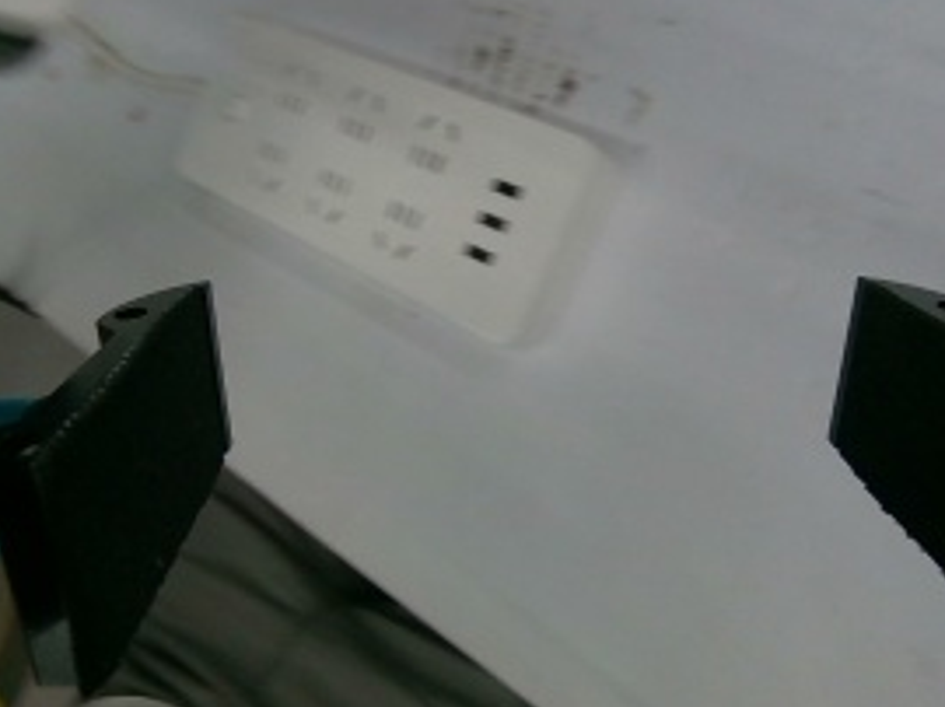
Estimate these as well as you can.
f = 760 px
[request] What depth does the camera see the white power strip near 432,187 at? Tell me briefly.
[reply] 31.9 cm or so.
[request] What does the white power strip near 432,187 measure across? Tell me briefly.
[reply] About 8.5 cm across.
